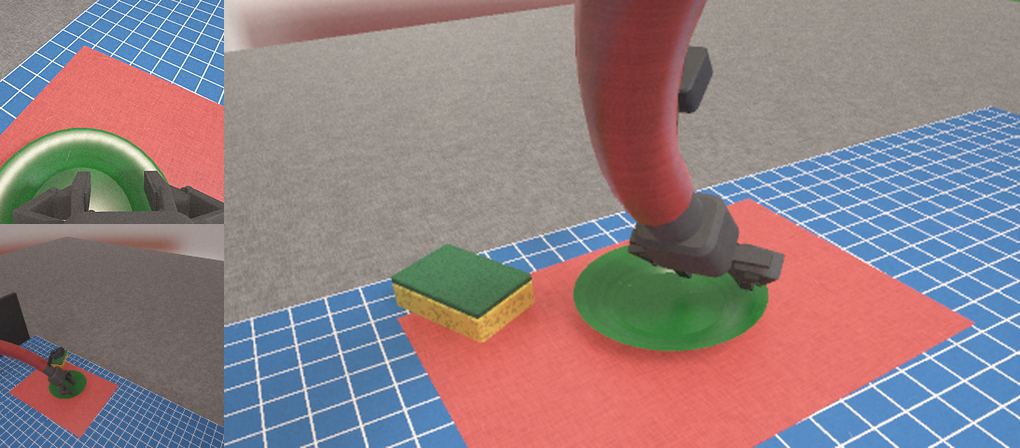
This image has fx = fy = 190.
Find which of the spot at x=119, y=64 and the plate at x=60, y=169 lies farther from the camera.
A: the spot at x=119, y=64
B: the plate at x=60, y=169
Answer: A: the spot at x=119, y=64
Tell me which of the spot at x=85, y=19 and the spot at x=218, y=165 sits nearer to the lens.
A: the spot at x=85, y=19
B: the spot at x=218, y=165
Answer: B: the spot at x=218, y=165
Depth estimate for the spot at x=107, y=82, please.
A: 23.8 centimetres
B: 13.0 centimetres
Answer: A: 23.8 centimetres
What's the distance to the spot at x=134, y=35 from the camera position?
A: 16.5 centimetres
B: 9.4 centimetres
C: 50.8 centimetres
D: 28.9 centimetres
Answer: D: 28.9 centimetres
How far is the spot at x=214, y=188 from where the picture was taken?
A: 12.1 centimetres
B: 7.9 centimetres
C: 18.4 centimetres
D: 5.2 centimetres
Answer: C: 18.4 centimetres
please estimate depth for the spot at x=182, y=128
A: 21.4 centimetres
B: 37.7 centimetres
Answer: A: 21.4 centimetres
